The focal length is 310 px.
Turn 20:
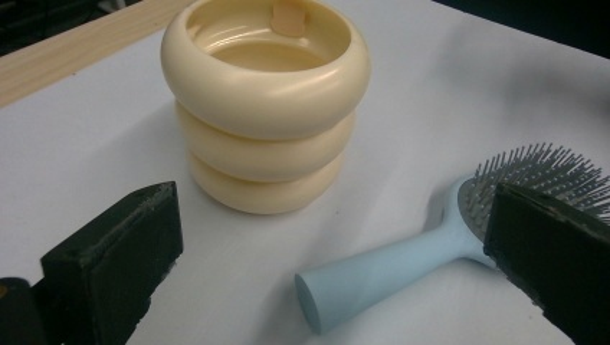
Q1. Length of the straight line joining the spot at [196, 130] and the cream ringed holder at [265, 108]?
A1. ~44 mm

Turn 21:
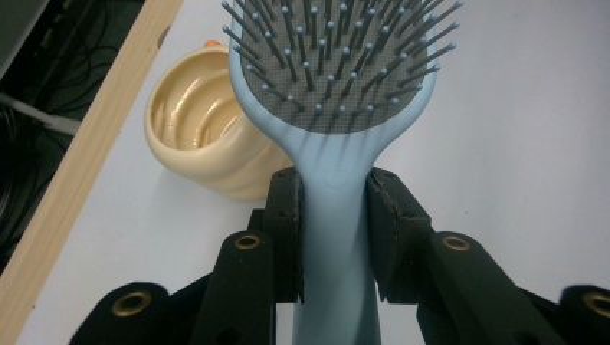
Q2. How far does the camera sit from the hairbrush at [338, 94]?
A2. Its depth is about 85 mm.

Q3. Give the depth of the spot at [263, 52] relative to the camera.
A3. 86 mm from the camera.

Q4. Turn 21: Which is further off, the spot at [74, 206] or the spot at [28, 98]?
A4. I'd go with the spot at [28, 98].

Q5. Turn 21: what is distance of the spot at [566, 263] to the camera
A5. Roughly 210 mm from the viewpoint.

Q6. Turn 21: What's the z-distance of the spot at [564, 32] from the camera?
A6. 257 mm, roughly.

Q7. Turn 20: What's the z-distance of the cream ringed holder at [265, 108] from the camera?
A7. Maybe 127 mm.

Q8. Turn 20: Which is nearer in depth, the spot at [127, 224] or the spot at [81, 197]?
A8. The spot at [127, 224] is the nearer one.

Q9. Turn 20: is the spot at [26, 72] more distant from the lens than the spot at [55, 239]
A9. Yes.

